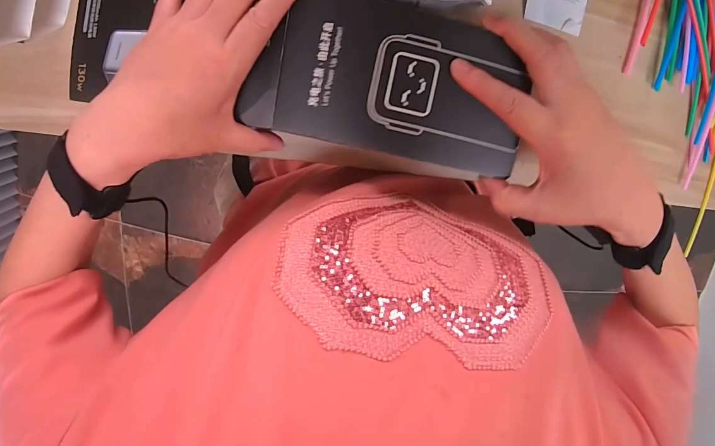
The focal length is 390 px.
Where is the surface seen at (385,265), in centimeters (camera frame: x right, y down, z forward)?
(1.6, 2.4, 21.6)

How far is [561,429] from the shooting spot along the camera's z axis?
17.2cm

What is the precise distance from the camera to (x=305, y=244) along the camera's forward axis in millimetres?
214

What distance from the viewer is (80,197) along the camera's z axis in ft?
0.636

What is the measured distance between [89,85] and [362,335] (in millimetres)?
270

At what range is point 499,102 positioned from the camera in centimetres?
21.7

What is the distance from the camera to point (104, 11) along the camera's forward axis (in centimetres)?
21.6

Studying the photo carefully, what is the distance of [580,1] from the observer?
235 mm

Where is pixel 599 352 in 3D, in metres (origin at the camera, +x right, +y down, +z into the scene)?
(0.211, 0.118, 0.277)

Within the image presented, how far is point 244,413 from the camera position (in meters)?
0.154

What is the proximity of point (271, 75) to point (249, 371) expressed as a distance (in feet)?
0.590

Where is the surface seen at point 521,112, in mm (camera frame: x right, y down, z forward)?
(100, -63, 212)

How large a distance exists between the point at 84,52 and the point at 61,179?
11.6 cm

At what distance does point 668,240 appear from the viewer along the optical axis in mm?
227

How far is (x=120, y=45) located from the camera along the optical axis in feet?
0.738
